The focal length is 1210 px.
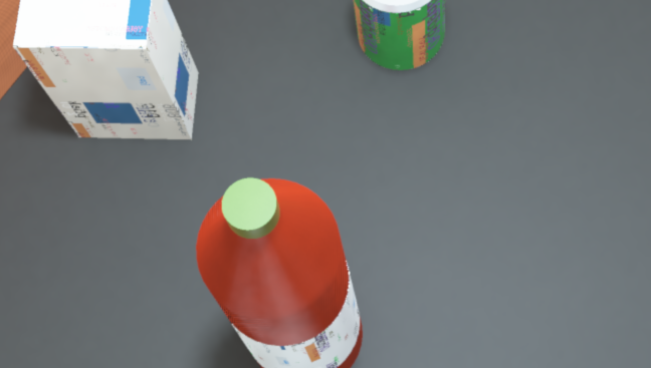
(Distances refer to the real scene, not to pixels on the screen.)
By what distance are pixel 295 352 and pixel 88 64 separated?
0.865ft

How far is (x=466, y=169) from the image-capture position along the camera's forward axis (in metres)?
0.984

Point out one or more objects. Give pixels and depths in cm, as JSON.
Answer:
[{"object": "can", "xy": [399, 5], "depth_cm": 91.8}, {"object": "bottle", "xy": [282, 280], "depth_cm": 69.7}, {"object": "box", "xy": [107, 53], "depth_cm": 86.7}]

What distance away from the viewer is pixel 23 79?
41.25 inches

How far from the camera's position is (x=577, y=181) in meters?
0.972

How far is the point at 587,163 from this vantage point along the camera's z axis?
0.977 metres

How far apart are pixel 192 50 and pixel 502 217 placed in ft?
0.994

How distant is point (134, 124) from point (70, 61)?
0.388ft

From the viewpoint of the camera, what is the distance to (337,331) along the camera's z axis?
2.680 feet

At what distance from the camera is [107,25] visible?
86.4cm

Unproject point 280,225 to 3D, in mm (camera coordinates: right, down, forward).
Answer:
(-25, 23, 675)

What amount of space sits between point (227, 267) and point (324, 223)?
65 millimetres

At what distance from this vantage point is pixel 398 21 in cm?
93.4

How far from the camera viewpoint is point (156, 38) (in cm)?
88.5

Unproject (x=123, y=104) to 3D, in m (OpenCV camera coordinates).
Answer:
(-0.159, -0.062, 0.952)
